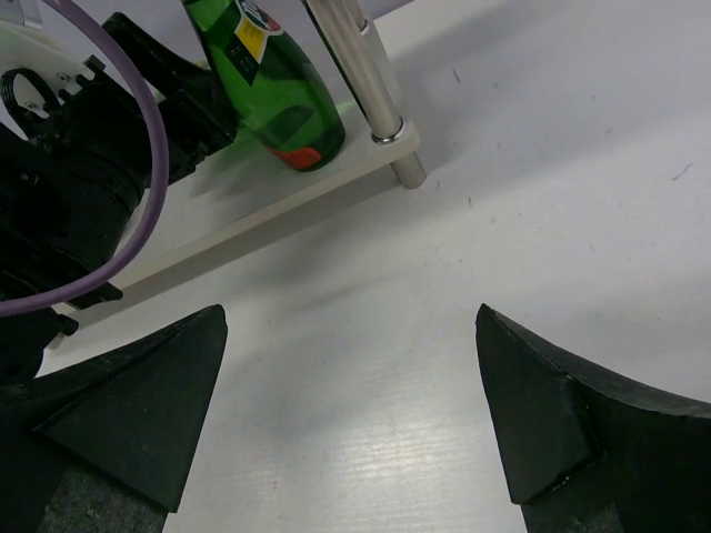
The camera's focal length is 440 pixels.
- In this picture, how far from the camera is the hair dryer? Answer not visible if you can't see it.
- not visible
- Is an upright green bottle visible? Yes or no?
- yes
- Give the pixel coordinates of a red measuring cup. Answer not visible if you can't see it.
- not visible
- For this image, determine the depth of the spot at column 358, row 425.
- approx. 31.6 cm
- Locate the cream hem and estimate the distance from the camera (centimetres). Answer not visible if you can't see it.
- not visible
